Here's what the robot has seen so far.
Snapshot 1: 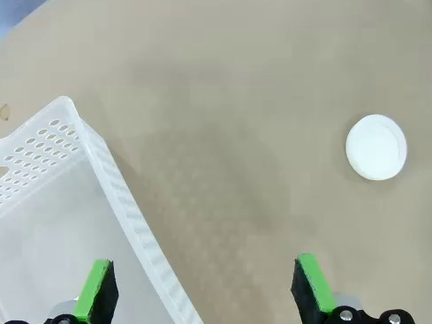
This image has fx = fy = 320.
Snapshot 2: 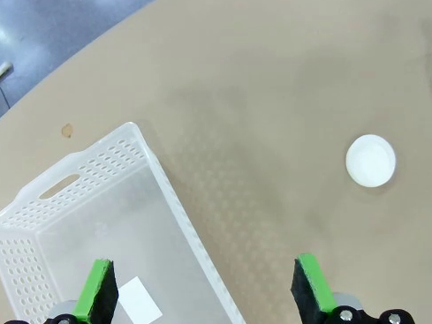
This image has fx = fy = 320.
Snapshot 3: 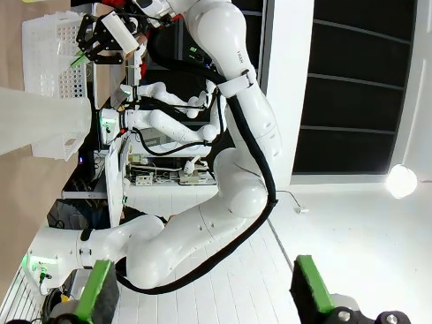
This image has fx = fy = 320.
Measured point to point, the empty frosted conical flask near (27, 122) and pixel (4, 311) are 52.2 centimetres apart.
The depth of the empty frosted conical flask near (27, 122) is 37.7 centimetres.
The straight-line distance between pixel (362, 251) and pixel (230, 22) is 401.5 centimetres.
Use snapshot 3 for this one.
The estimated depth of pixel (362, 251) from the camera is 375.7 centimetres.
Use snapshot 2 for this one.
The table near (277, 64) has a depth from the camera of 34.9 centimetres.
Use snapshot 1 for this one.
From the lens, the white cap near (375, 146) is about 23.9 centimetres away.
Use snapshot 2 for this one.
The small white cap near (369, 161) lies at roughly 30.3 centimetres from the camera.
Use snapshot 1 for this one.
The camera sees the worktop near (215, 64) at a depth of 26.8 centimetres.
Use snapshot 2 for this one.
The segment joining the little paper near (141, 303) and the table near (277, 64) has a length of 30.4 centimetres.
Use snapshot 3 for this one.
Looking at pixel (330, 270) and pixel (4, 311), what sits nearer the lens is pixel (4, 311).
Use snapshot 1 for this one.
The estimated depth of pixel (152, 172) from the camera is 25.5 centimetres.
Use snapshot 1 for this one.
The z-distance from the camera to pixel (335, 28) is 26.8 centimetres.
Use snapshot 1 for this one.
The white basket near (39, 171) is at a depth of 24.0 centimetres.
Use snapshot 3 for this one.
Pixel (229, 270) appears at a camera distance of 361.5 centimetres.
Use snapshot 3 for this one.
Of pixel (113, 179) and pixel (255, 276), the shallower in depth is pixel (113, 179).
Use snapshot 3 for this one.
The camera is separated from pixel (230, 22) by 50.2 centimetres.
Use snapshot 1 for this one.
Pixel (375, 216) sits 23.7 centimetres from the camera.
